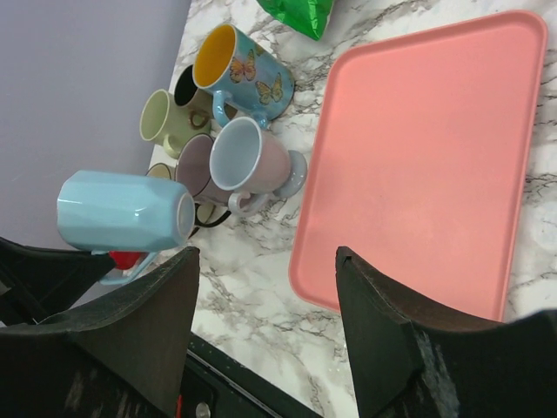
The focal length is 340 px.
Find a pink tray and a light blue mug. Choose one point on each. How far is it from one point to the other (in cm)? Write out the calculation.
Pink tray: pixel (420, 156), depth ≈ 34.2 cm
Light blue mug: pixel (107, 211), depth ≈ 31.1 cm
Offset in the image plane ≈ 30.4 cm
Depth offset = 34.2 - 31.1 = 3.1 cm
Distance = √(offset in the image plane² + depth offset²) = √(30.4² + 3.1²) = 30.6 cm
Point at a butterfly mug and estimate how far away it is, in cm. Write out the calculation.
Pixel: (242, 76)
Edges: (198, 52), (277, 115)
Apparent span = √((277 - 198)² + (115 - 52)²) = 101 px
Real span ≈ 13.2 cm
Depth = focal length × real span / apparent span = 340 × 13.2 / 101 = 44.4 cm
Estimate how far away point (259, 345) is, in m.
0.433
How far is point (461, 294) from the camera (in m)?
0.295
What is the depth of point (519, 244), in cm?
27.8
